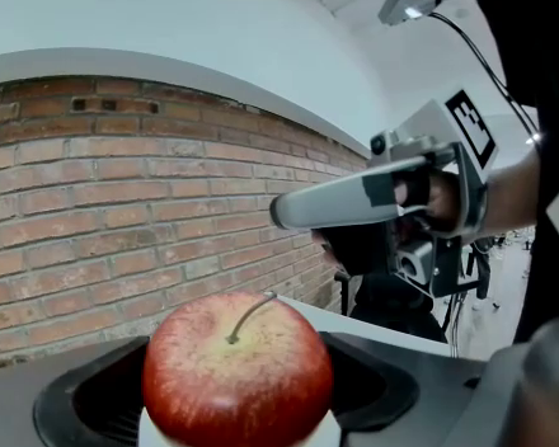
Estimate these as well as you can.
<question>Which is at a greater distance from the camera, pixel (309, 386) or pixel (125, 175)?</question>
<answer>pixel (125, 175)</answer>
<question>Check whether pixel (146, 324) lies at a greater depth than pixel (84, 213). True or false?</question>
<answer>true</answer>
<question>Pixel (266, 168) — depth? Use inches. Just the number.</question>
<answer>27.6</answer>
<question>Find the difference in distance from the camera, pixel (242, 184) versus pixel (113, 180). Use inches. Just the number.</question>
<answer>11.2</answer>
<question>Calculate the distance from pixel (266, 168) to pixel (146, 324). Use inches. Just the number.</question>
<answer>24.9</answer>
<question>What's the spatial distance between pixel (309, 386) and pixel (242, 184)? Use inches. Just the number.</question>
<answer>23.6</answer>
